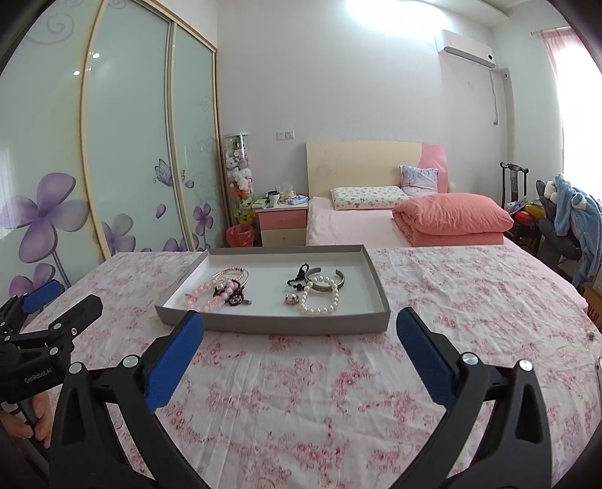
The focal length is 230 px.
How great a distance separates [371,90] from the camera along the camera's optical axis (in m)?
1.864

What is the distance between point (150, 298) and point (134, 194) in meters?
1.047

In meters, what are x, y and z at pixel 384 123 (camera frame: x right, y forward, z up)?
(0.835, 1.986, 1.209)

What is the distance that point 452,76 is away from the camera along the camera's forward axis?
5.429ft

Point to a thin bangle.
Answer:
(235, 274)

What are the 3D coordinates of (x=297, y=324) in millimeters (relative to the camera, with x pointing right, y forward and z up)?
(-4, 266, -95)

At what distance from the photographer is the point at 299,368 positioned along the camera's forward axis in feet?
0.754

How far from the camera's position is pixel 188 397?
0.186m

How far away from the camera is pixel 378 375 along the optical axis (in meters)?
0.209

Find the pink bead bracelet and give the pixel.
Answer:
(201, 295)

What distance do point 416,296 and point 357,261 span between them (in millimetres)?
140

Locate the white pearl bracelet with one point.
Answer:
(320, 297)

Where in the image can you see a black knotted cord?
[299, 278]

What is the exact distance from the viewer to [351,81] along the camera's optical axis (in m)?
1.846

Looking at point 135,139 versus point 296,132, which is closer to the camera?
point 135,139

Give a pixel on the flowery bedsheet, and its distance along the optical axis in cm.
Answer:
(339,376), 21.5 cm

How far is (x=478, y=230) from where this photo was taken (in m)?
1.008

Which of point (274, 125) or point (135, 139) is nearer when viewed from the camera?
point (135, 139)

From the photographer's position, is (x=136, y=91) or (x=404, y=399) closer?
(x=404, y=399)

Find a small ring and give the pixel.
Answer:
(292, 299)

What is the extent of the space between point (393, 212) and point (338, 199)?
0.480m

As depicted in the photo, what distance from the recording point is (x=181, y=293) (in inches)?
14.07

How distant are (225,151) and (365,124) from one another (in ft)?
4.559
